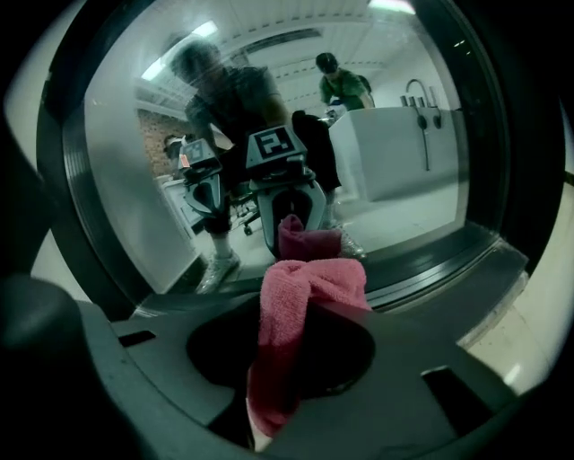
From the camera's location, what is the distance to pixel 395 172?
685 mm

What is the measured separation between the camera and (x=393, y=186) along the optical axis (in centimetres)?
71.8

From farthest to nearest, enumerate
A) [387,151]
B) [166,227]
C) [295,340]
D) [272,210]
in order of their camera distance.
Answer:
[387,151], [166,227], [272,210], [295,340]

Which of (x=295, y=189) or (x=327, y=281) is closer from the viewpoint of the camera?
(x=327, y=281)

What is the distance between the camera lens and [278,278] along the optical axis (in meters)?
0.084

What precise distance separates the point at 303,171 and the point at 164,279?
0.603 metres

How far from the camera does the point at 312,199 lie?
0.180m

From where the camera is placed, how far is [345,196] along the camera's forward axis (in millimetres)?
1001

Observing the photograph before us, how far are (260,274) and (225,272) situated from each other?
0.179 meters

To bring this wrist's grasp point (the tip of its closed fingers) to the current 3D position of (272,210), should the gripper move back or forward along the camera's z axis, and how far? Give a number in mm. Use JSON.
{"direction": "forward", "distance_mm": 73}

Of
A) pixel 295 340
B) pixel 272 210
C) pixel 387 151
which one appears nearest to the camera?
pixel 295 340

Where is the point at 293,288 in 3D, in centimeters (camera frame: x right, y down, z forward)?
(0.5, 3.7, 7.8)

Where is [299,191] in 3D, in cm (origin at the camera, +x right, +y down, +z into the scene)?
(1.9, -5.2, 18.8)

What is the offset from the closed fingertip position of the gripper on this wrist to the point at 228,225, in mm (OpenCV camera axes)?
(-254, -63, 478)

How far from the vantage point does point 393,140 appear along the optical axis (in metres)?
0.607

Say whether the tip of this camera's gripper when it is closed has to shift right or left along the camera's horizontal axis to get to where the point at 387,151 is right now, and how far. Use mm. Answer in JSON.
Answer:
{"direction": "right", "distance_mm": 617}

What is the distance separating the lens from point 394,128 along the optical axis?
0.574m

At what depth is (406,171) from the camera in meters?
0.666

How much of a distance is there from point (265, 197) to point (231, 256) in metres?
0.521

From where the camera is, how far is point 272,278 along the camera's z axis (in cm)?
8.4

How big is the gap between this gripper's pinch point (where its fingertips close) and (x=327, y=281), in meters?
0.043

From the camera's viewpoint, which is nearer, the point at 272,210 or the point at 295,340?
the point at 295,340

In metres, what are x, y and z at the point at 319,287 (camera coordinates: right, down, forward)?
(0.022, 0.040, 0.085)

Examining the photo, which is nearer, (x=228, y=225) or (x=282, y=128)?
(x=282, y=128)

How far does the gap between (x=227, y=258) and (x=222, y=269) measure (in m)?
0.055

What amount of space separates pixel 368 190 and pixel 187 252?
1.069 metres

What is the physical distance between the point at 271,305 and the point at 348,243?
432 mm
